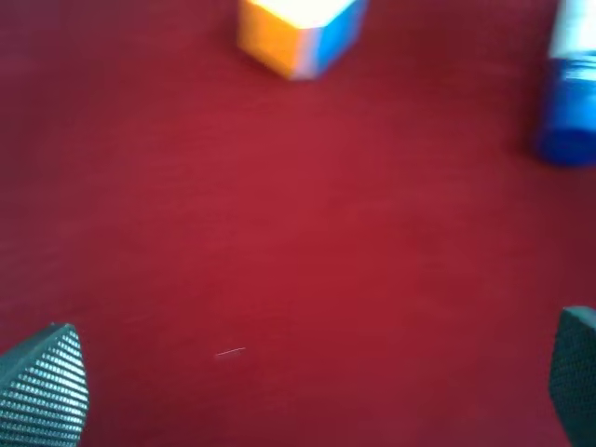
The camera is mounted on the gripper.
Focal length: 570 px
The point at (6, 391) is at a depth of 9.6 cm.
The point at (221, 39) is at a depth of 39.6 cm.
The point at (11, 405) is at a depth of 9.7 cm.
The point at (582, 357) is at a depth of 10.5 cm.
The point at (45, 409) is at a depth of 10.6 cm.
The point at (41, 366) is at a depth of 10.7 cm.
